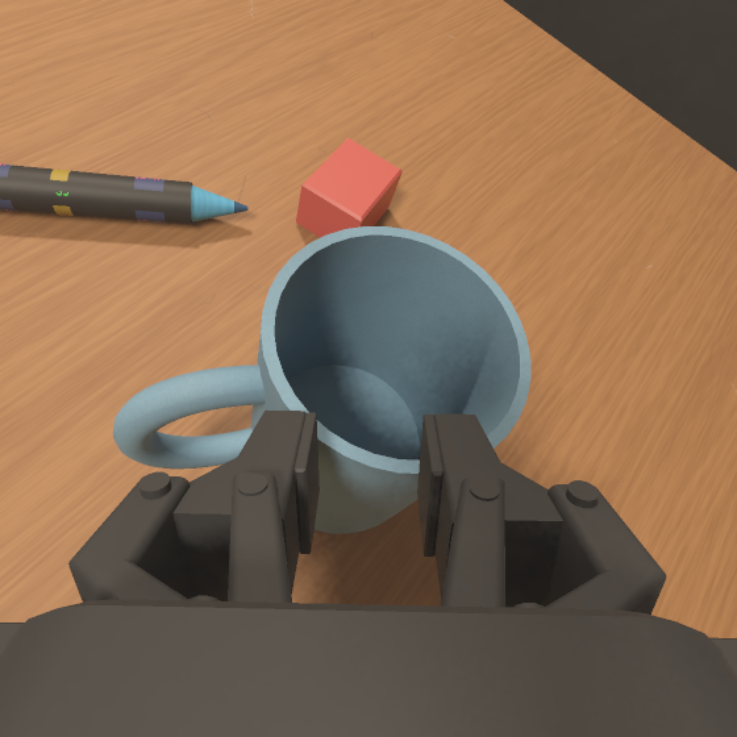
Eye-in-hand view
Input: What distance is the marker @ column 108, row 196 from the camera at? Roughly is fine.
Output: roughly 20 cm
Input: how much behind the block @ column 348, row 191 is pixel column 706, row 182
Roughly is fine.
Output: roughly 11 cm
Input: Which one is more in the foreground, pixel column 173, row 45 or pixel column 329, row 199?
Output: pixel column 329, row 199
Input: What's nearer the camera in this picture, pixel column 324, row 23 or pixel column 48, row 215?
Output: pixel column 48, row 215
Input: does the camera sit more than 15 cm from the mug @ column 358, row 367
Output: yes
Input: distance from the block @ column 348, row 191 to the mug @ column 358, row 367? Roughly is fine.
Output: roughly 8 cm
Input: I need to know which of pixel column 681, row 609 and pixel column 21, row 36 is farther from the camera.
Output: pixel column 21, row 36
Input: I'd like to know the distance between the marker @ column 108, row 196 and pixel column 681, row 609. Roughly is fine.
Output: roughly 28 cm
